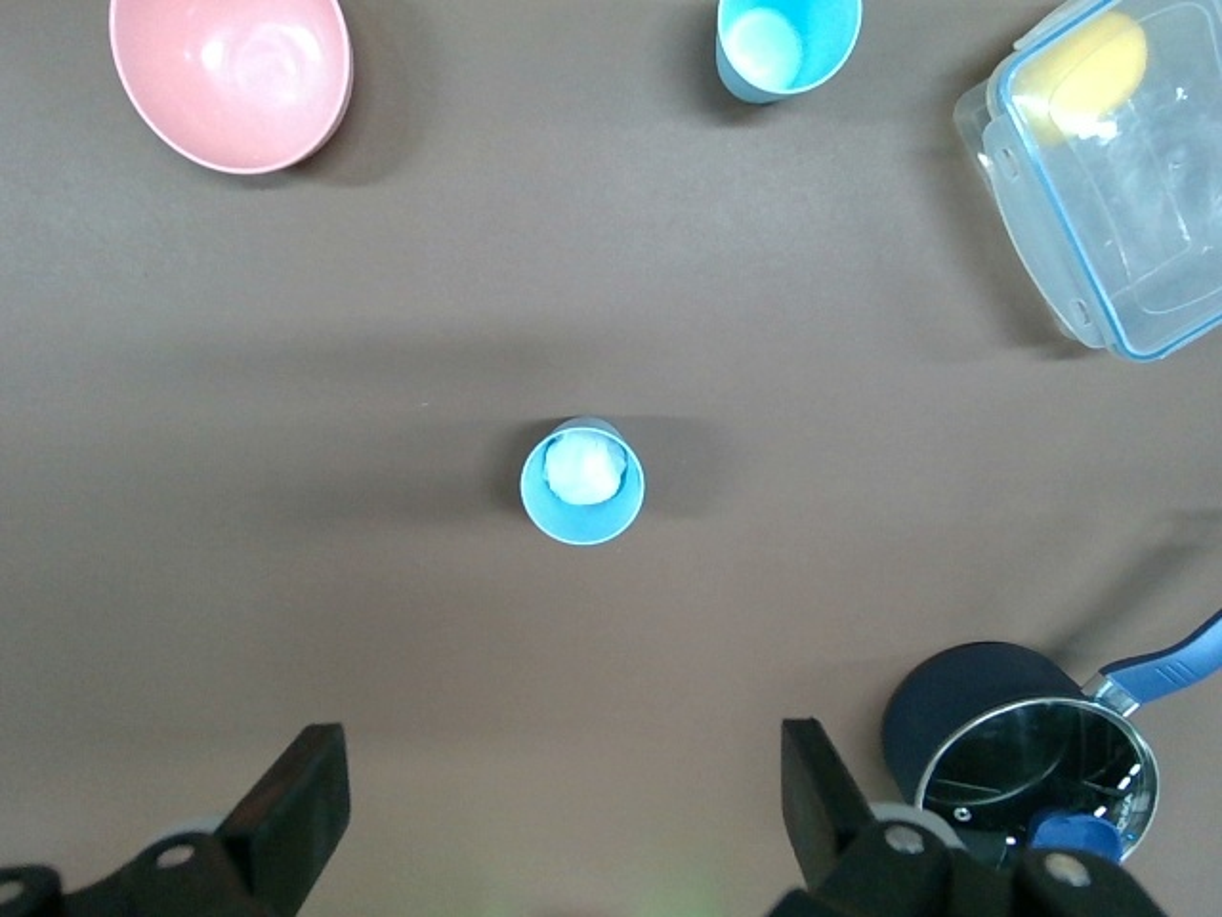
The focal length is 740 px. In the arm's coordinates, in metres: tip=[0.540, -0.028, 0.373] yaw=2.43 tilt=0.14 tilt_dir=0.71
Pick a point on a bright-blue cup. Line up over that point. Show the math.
Bright-blue cup: at (778, 46)
Spot straight below the gripper: (606, 411)
Gap right in the image ≈ 0.110 m
Gap up in the image ≈ 0.232 m
Image right, in the arm's axes = (cos(yaw), sin(yaw)) = (cos(2.43), sin(2.43)) = (-0.757, 0.653)
Image up, in the arm's axes = (-sin(yaw), cos(yaw)) = (-0.653, -0.757)
Move = gap right · image right + gap up · image up = 0.110 · (-0.757, 0.653) + 0.232 · (-0.653, -0.757) = (-0.235, -0.104) m
Target = tip + move = (0.540, -0.028) + (-0.235, -0.104) = (0.305, -0.132) m
Distance to move = √((-0.235)² + (-0.104)²) = 0.257 m
Lined up before moving (within 0.02 m)? 0.257 ≥ 0.02, so no
